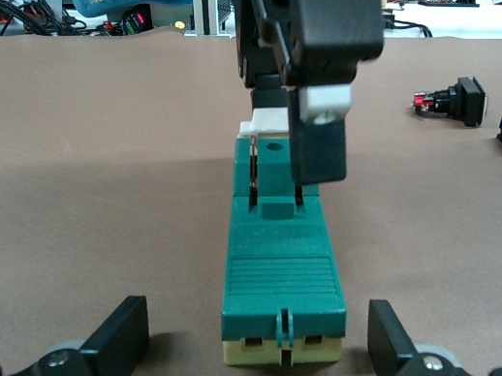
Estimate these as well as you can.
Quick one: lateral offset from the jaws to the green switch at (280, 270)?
10 millimetres to the right or so.
